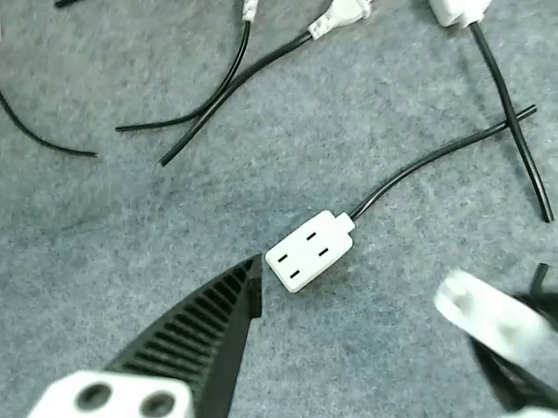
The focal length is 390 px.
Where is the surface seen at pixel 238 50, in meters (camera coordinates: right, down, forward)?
(-0.027, -0.107, 0.266)

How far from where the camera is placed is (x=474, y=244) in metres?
0.241

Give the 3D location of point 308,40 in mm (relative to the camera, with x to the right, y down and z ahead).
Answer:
(20, -111, 259)

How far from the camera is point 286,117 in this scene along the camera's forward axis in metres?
0.259

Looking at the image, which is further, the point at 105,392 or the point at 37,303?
the point at 37,303

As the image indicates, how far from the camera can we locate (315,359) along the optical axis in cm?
25.0

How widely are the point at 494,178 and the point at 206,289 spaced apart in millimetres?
203

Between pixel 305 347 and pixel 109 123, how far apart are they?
0.664 ft

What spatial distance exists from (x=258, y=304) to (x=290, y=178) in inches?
5.58

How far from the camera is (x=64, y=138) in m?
0.280

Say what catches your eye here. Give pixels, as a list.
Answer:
- black cord (418, 165)

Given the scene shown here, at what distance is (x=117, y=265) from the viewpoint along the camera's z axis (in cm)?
27.0

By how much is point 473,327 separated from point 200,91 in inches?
8.72

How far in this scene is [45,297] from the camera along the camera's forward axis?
0.276 metres

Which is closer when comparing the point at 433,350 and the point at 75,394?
the point at 75,394

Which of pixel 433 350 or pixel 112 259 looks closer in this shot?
pixel 433 350

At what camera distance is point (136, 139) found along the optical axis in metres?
0.272

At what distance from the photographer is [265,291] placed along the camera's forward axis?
256mm
